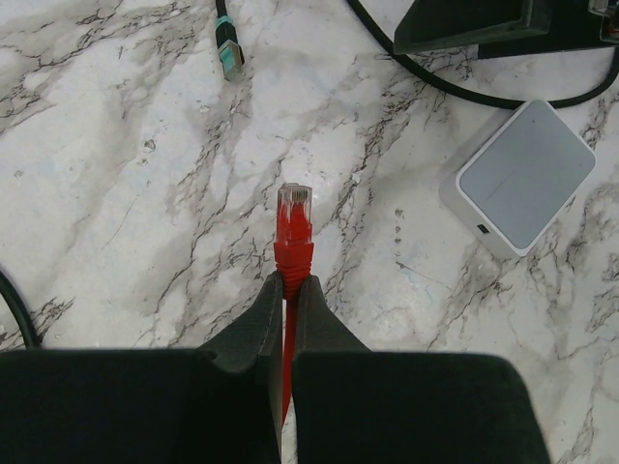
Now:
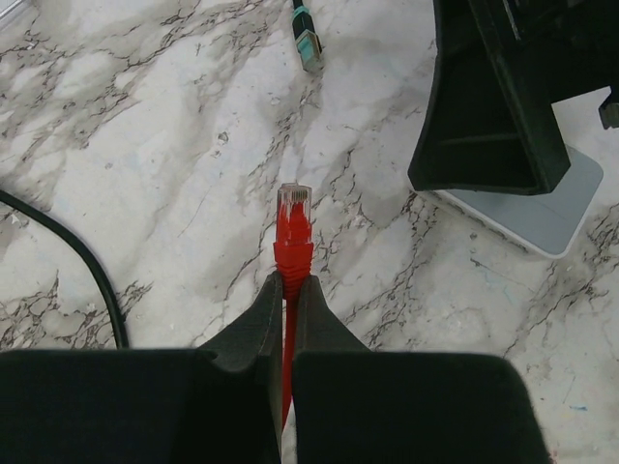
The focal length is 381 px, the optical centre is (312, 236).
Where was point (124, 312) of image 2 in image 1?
[40, 333]
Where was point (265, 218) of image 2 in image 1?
[196, 228]
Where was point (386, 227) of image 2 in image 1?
[317, 234]
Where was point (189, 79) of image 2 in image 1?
[110, 83]
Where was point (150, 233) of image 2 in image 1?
[70, 246]
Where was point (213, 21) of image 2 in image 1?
[136, 24]
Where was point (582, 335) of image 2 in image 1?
[492, 326]
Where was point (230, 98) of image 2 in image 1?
[157, 104]
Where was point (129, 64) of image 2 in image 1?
[40, 64]
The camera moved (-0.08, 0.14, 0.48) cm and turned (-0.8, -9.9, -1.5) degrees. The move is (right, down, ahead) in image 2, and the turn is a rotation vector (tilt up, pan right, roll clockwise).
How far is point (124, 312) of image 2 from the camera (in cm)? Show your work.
In image 1: (40, 333)
Lens distortion: small
Without the rotation = (40, 333) rotated by (0.8, 9.9, 1.5) degrees = (128, 313)
Shift in x = 128 - 124 = 4 px, too small to triangulate
Estimated depth ≈ 22.7 cm
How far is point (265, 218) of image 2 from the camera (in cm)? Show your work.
In image 1: (196, 228)
Lens distortion: small
Without the rotation = (196, 228) rotated by (0.8, 9.9, 1.5) degrees = (265, 221)
Shift in y = 221 - 218 = 3 px, too small to triangulate
Estimated depth ≈ 23.7 cm
